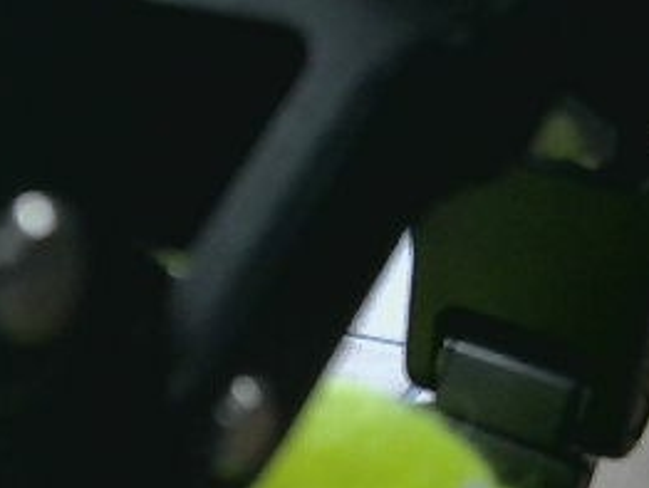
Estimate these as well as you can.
Query: What is the depth value of pixel (78, 147)?
Result: 0.077 m
Query: Seen from the camera, which is farther off, pixel (618, 241) or pixel (219, 348)?
Result: pixel (618, 241)
Query: I'd like the distance from the camera to pixel (551, 469).
Result: 0.214 m
Query: the depth at pixel (226, 16)?
Result: 0.092 m
Query: How far does pixel (30, 325) lie from the point of view of this shot?
Result: 0.074 m
Query: Pixel (78, 147) to pixel (219, 348), how far?
Result: 0.021 m
